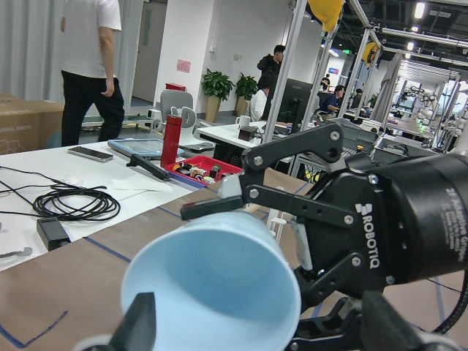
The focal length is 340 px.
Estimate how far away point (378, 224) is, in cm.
20.4
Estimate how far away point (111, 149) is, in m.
1.326
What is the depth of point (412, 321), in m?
0.602
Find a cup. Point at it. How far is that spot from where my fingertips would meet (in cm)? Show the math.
Where the fingertips would meet: pixel (262, 298), depth ≈ 16.0 cm
Cup: pixel (218, 274), depth ≈ 21.0 cm
Forward = object depth - fingertip depth = 21.0 - 16.0 = 5.0 cm
Right of the fingertips ≈ -2.4 cm
Down from the fingertips ≈ 0.3 cm
Straight-line distance = sqrt(forward^2 + right^2 + down^2) = sqrt(5.0^2 + (-2.4)^2 + 0.3^2) = 5.6 cm
